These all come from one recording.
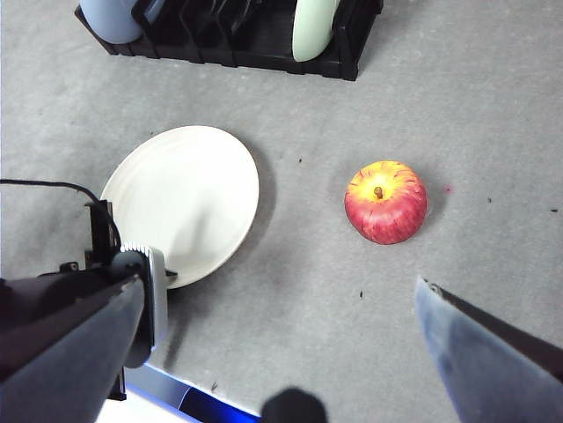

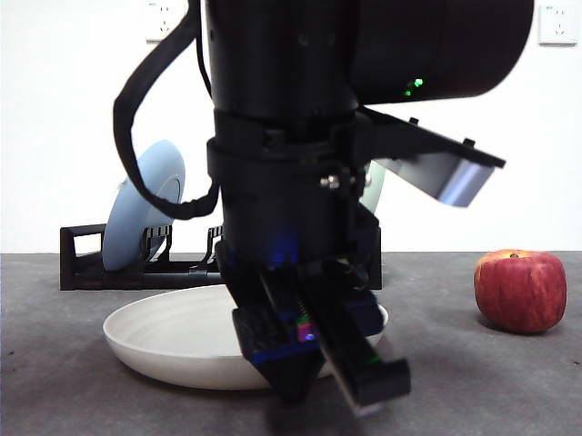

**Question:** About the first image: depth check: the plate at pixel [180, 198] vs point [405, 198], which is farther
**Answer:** The plate at pixel [180, 198]

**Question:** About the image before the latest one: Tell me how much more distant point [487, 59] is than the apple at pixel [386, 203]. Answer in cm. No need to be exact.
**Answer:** 10 cm

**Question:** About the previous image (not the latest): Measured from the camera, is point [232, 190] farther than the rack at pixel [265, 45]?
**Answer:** No

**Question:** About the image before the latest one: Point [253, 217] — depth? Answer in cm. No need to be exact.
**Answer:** 42 cm

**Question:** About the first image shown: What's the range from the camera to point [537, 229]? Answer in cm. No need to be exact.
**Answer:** 35 cm

